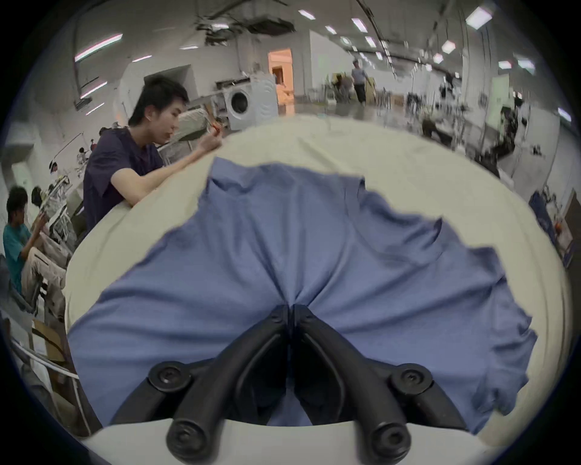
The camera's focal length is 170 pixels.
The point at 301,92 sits 510.3 centimeters from the camera.
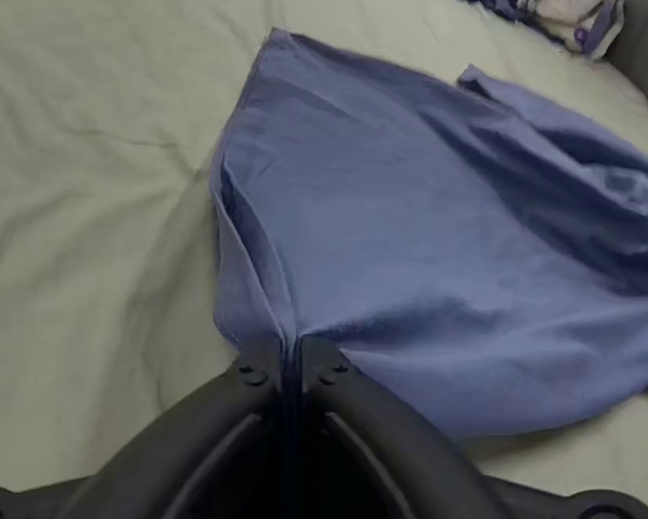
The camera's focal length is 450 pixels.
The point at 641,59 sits 80.5 centimeters from the camera.
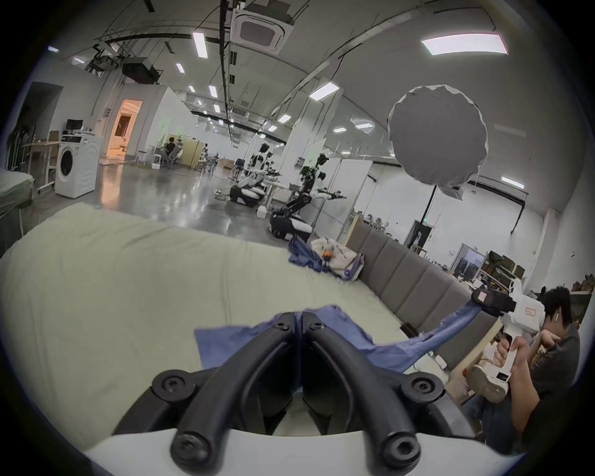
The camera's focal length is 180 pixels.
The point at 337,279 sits 101.1 centimeters from the camera.
